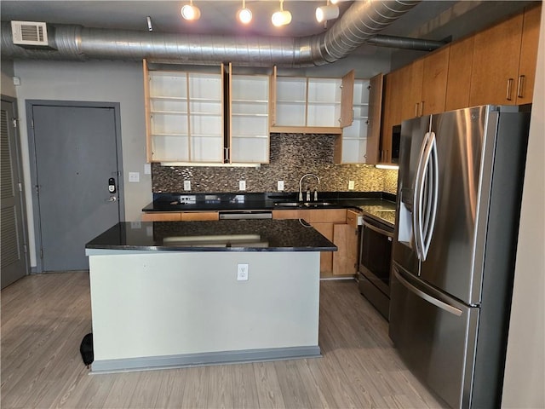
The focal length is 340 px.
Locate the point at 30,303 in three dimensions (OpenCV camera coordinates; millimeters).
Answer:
(-2400, 983, 3354)

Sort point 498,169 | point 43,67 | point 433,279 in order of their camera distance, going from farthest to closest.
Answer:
1. point 43,67
2. point 433,279
3. point 498,169

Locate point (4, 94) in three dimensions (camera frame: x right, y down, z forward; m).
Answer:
(-2.94, -1.21, 3.72)

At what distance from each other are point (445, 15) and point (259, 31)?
6.08 ft

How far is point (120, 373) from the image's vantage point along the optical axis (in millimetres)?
2283

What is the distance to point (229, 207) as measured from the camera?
12.9 feet

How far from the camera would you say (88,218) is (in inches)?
167

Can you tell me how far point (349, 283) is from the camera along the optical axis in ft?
13.2

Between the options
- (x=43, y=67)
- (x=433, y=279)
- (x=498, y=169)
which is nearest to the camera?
(x=498, y=169)

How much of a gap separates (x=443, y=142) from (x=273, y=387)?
184cm

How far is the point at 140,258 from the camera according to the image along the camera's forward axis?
7.32 ft

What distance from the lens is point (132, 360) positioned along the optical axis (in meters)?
2.32

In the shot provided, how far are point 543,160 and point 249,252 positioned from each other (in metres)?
1.69

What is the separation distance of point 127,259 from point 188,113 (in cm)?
221

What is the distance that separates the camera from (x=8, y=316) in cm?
309

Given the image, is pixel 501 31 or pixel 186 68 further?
pixel 186 68

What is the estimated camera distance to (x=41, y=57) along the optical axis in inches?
132

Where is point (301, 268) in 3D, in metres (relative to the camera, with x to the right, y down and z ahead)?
(0.21, 0.45, 2.39)

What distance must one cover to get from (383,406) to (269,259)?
1.12 metres

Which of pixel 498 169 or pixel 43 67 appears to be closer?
pixel 498 169

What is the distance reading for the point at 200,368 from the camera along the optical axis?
2.34m

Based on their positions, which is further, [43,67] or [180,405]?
[43,67]

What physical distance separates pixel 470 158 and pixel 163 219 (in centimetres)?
297
